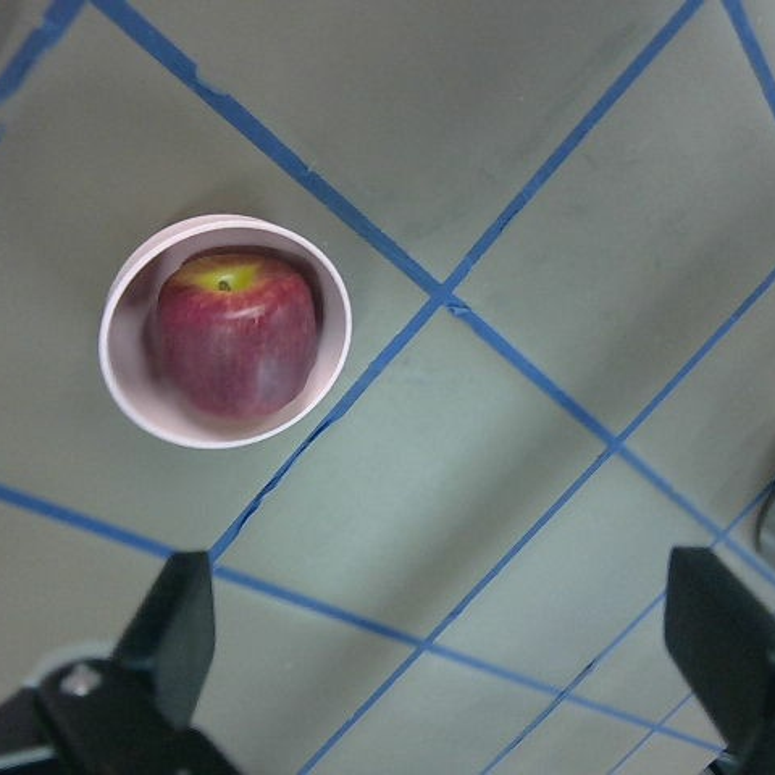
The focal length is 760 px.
Vertical end effector aim correction toward the apple (wrist cam): Up
gripper advance to level with the apple: 0.19m
the apple offset left or right of the fingertips: 0.08m to the left
